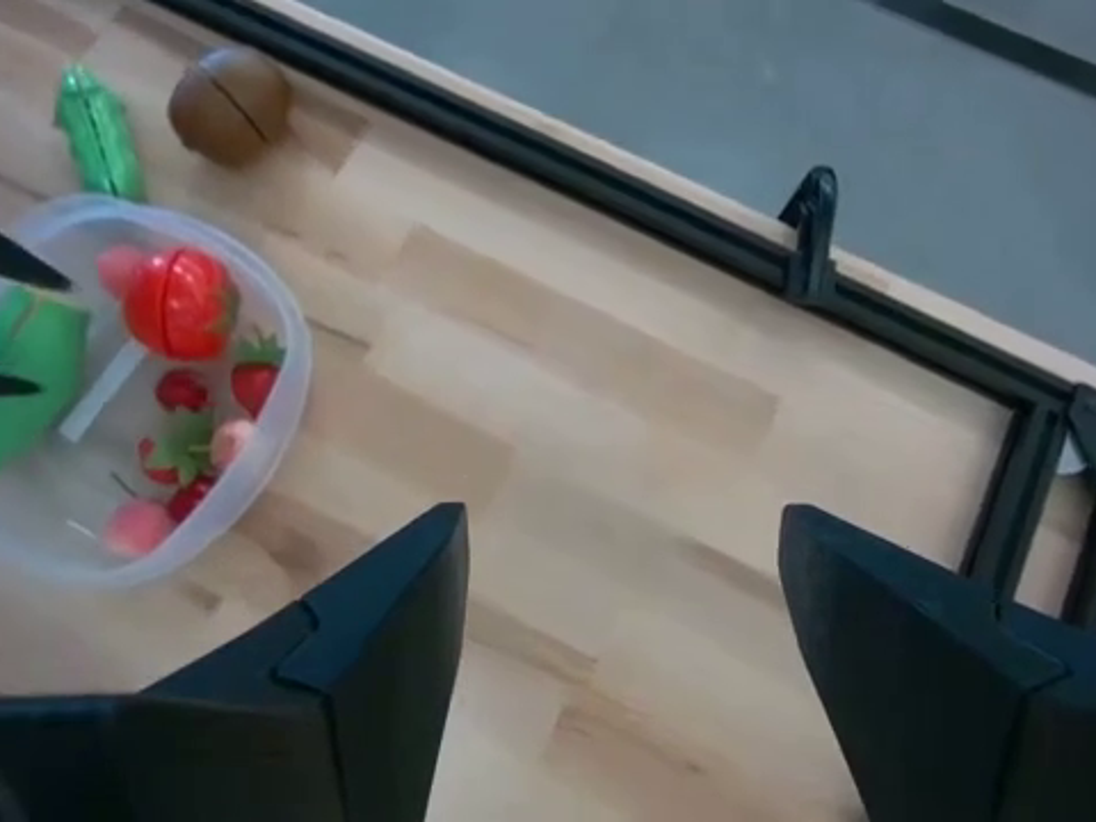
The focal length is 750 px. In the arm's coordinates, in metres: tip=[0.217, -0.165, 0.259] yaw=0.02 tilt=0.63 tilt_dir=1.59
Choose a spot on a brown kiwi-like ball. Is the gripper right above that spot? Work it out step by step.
Brown kiwi-like ball: at (229, 103)
Going straight down, the gripper lands at: (598, 592)
Gap right in the picture ≈ -0.190 m
Gap up in the picture ≈ 0.242 m
Picture right, in the arm's axes = (cos(yaw), sin(yaw)) = (cos(0.02), sin(0.02)) = (1.000, 0.020)
Picture up, in the arm's axes = (-sin(yaw), cos(yaw)) = (-0.020, 1.000)
Move = gap right × picture right + gap up × picture up = -0.190 × (1.000, 0.020) + 0.242 × (-0.020, 1.000) = (-0.195, 0.238) m
New position = tip + move = (0.217, -0.165) + (-0.195, 0.238) = (0.022, 0.073) m
Length of the move = √((-0.195)² + 0.238²) = 0.308 m
Lined up (within 0.02 m)? 0.308 ≥ 0.02, so no
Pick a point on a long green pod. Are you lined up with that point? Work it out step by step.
Long green pod: at (92, 122)
Going straight down, the gripper lands at: (598, 592)
Gap right in the picture ≈ -0.270 m
Gap up in the picture ≈ 0.241 m
Picture right, in the arm's axes = (cos(yaw), sin(yaw)) = (cos(0.02), sin(0.02)) = (1.000, 0.020)
Picture up, in the arm's axes = (-sin(yaw), cos(yaw)) = (-0.020, 1.000)
Move = gap right × picture right + gap up × picture up = -0.270 × (1.000, 0.020) + 0.241 × (-0.020, 1.000) = (-0.275, 0.236) m
New position = tip + move = (0.217, -0.165) + (-0.275, 0.236) = (-0.058, 0.071) m
Length of the move = √((-0.275)² + 0.236²) = 0.362 m
Lined up (within 0.02 m)? 0.362 ≥ 0.02, so no
